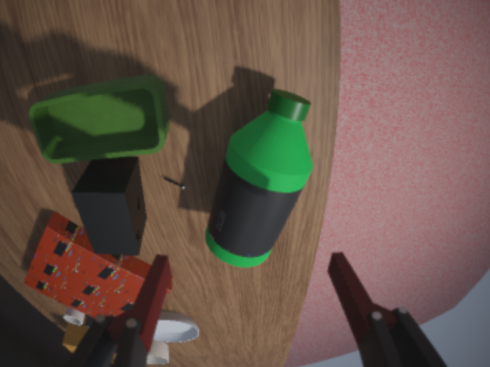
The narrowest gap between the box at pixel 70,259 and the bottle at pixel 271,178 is 0.119 metres.
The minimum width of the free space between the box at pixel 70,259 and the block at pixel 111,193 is 0.043 metres.
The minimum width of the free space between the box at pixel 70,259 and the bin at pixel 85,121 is 0.093 metres.
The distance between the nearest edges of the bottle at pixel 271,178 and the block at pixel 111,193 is 0.064 metres.
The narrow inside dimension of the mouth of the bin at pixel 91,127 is 0.049 metres.
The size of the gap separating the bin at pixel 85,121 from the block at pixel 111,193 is 0.013 metres.
